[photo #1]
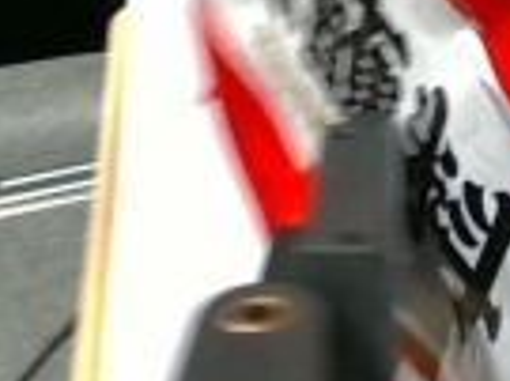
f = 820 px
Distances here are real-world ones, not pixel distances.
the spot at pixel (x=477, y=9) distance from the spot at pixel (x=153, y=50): 29.4 centimetres
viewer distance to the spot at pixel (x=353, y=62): 13.1 centimetres
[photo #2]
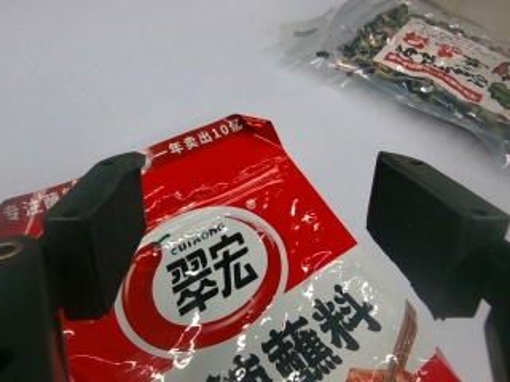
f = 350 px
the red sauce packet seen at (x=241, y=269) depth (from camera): 16.9 centimetres
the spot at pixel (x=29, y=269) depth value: 6.3 centimetres
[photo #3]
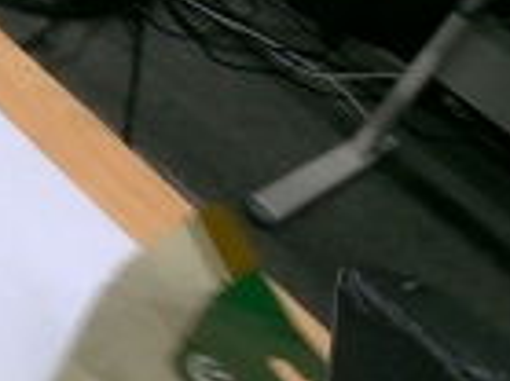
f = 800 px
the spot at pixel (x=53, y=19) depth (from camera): 172.9 centimetres
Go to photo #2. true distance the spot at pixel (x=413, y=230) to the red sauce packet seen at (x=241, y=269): 9.5 centimetres
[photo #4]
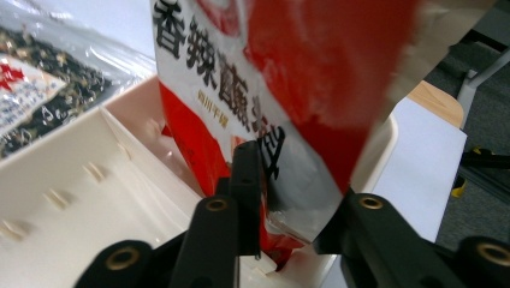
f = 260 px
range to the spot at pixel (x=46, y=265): 14.8 centimetres
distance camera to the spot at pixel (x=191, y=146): 15.1 centimetres
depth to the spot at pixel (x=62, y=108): 19.2 centimetres
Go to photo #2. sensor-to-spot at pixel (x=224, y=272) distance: 16.6 centimetres
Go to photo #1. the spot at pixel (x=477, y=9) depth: 8.2 centimetres
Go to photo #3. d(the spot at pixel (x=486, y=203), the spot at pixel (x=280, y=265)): 66.5 centimetres
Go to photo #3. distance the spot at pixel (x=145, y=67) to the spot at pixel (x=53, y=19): 22.6 centimetres
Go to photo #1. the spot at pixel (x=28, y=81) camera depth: 157.4 centimetres
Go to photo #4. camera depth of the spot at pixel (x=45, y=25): 23.3 centimetres
